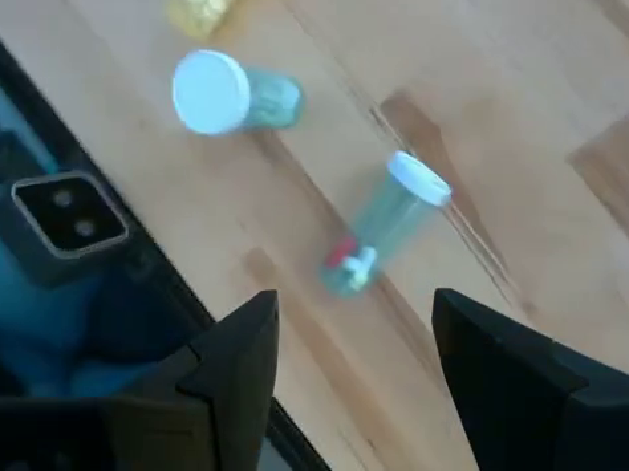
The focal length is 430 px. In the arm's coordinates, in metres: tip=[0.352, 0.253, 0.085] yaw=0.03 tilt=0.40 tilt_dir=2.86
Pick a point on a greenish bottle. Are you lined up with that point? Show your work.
Greenish bottle: pixel (382, 222)
Where the gripper would land: (419, 230)
Error right in the image ≈ -0.014 m
Error up in the image ≈ 0.004 m
Image right, in the arm's axes = (cos(yaw), sin(yaw)) = (cos(0.03), sin(0.03)) = (1.000, 0.030)
Image up, in the arm's axes = (-sin(yaw), cos(yaw)) = (-0.030, 1.000)
Move = error right * image right + error up * image up = -0.014 * (1.000, 0.030) + 0.004 * (-0.030, 1.000) = (-0.014, 0.004) m
Goal = tip + move = (0.352, 0.253) + (-0.014, 0.004) = (0.338, 0.257) m
Length of the move = sqrt((-0.014)^2 + 0.004^2) = 0.015 m
Lined up (within 0.02 m)? 0.015 < 0.02, so yes
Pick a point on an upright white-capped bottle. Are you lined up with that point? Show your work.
Upright white-capped bottle: pixel (231, 94)
Where the gripper would land: (419, 230)
Error right in the image ≈ -0.053 m
Error up in the image ≈ 0.054 m
Image right, in the arm's axes = (cos(yaw), sin(yaw)) = (cos(0.03), sin(0.03)) = (1.000, 0.030)
Image up, in the arm's axes = (-sin(yaw), cos(yaw)) = (-0.030, 1.000)
Move = error right * image right + error up * image up = -0.053 * (1.000, 0.030) + 0.054 * (-0.030, 1.000) = (-0.055, 0.052) m
Goal = tip + move = (0.352, 0.253) + (-0.055, 0.052) = (0.297, 0.305) m
Length of the move = sqrt((-0.055)^2 + 0.052^2) = 0.076 m
Lined up (within 0.02 m)? 0.076 >= 0.02, so no
